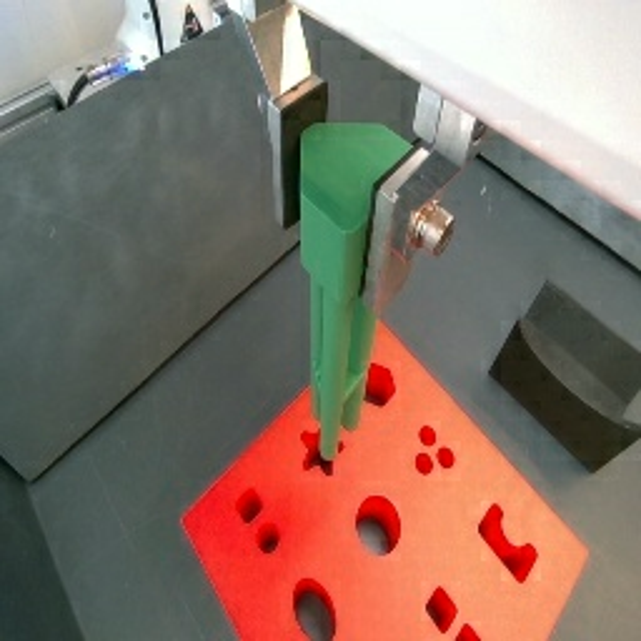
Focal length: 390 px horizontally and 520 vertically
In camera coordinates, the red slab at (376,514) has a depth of 0.35 m.
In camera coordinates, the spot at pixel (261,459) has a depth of 0.34 m.
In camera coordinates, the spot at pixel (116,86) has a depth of 0.37 m.
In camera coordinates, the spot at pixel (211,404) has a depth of 0.41 m.
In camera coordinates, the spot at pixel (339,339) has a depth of 0.16 m.
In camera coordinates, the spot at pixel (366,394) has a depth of 0.40 m.
